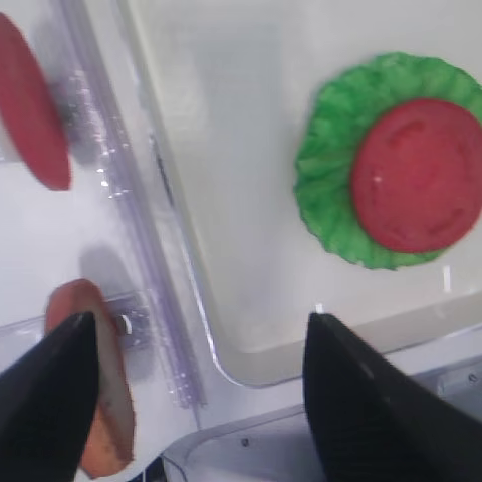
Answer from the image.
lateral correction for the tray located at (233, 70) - Right
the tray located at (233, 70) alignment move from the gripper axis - Right by 0.021 m, up by 0.046 m
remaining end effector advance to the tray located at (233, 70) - 0.186 m
